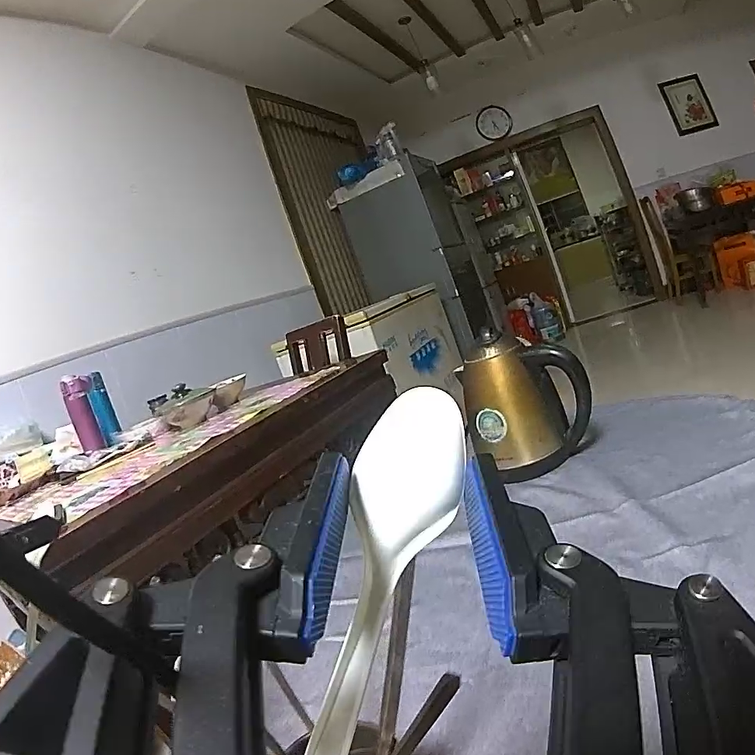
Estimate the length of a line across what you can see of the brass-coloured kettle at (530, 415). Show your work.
Actual size ~ 20.8 cm
Edge pixels: (514, 337), (542, 474)
Apparent size = sqrt((542 - 514)**2 + (474 - 337)**2) = 140 px
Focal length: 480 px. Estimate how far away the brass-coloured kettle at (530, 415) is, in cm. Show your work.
Distance from the camera = focal length * actual size / apparent size = 480 * 20.8 / 140 = 71.3 cm
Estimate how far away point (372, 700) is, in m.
0.336
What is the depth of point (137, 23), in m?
1.734
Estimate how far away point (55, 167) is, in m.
1.429
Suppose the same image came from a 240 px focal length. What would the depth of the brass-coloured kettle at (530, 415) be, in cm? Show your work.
Distance from the camera = focal length * actual size / apparent size = 240 * 20.8 / 140 = 35.7 cm
